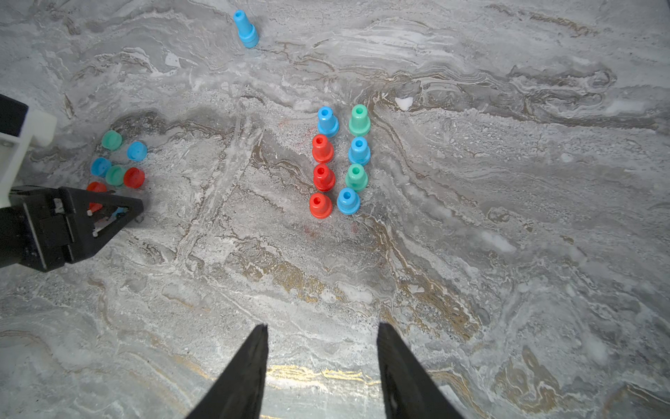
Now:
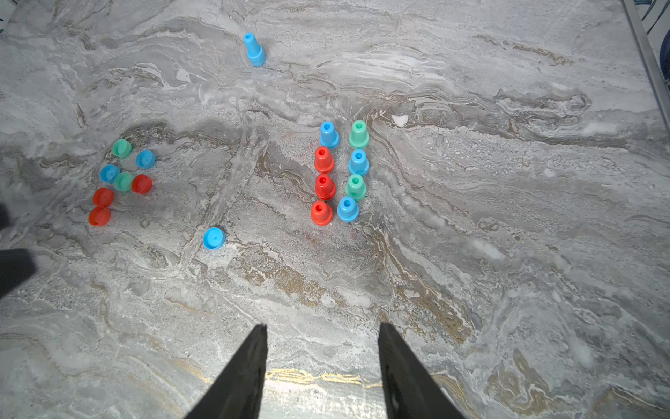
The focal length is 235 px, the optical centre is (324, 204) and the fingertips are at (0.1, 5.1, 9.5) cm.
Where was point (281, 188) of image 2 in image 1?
[278, 180]
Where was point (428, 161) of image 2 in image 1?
[434, 147]
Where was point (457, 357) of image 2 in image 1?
[463, 354]
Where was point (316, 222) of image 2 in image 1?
[315, 215]
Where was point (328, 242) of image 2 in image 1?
[328, 236]
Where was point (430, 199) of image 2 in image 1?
[436, 189]
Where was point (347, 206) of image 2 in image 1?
[347, 198]
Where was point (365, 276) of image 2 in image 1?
[366, 271]
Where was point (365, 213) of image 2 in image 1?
[366, 204]
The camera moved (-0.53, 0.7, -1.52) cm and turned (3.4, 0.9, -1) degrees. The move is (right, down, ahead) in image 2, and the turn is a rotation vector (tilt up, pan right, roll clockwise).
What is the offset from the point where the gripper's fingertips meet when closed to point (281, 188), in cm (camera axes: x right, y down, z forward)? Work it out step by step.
Match in image 1: (278, 180)
Lens distortion: small
Without the rotation = (278, 180) rotated by (-3.4, -0.9, 1) degrees = (275, 193)
Shift in x = 275 - 281 = -6 px, too small to triangulate
Depth by eye ≈ 31.1 cm
Right of the camera = (x - centre x) · depth / focal length = (281 - 324) · 31.1 / 235 = -5.7 cm
Down from the camera = (y - centre y) · depth / focal length = (188 - 204) · 31.1 / 235 = -2.1 cm
From the fingertips = (right, down, depth) - fingertips = (-5.7, -2.1, 31.1) - (0.1, 5.1, 9.5) = (-5.8, -7.2, 21.6) cm
Would the fingertips close on that exact spot? no
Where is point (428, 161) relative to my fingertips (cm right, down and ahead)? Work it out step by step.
Match in image 1: (434, 147)
Lens distortion: small
Without the rotation = (434, 147) rotated by (-3.4, -0.9, 1) degrees = (429, 164)
Shift in y = 164 - 161 = 3 px, too small to triangulate
Depth by eye ≈ 29.5 cm
Right of the camera ≈ 13.0 cm
Down from the camera ≈ -5.1 cm
From the fingertips = (right, down, depth) - fingertips = (13.0, -5.1, 29.5) - (0.1, 5.1, 9.5) = (12.9, -10.2, 20.0) cm
Would the fingertips close on that exact spot? no
